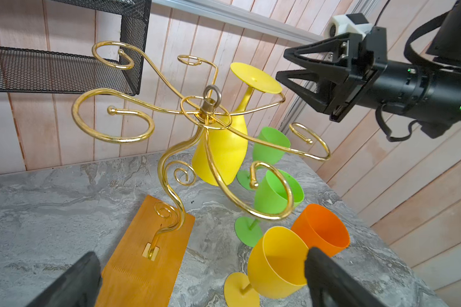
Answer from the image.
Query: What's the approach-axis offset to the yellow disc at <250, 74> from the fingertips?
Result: 0.223 metres
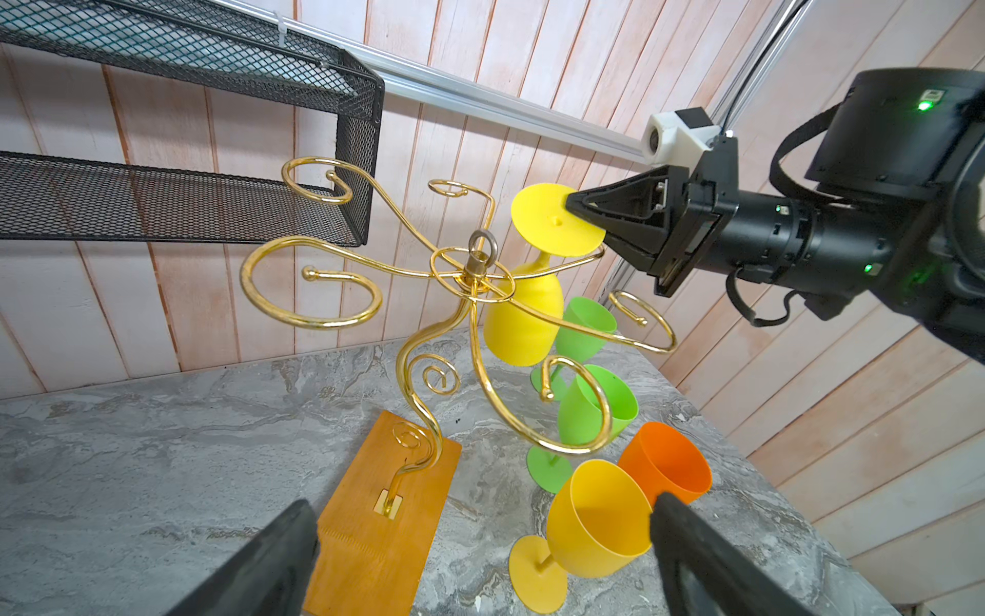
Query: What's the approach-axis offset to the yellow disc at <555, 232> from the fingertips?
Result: 0.190 metres
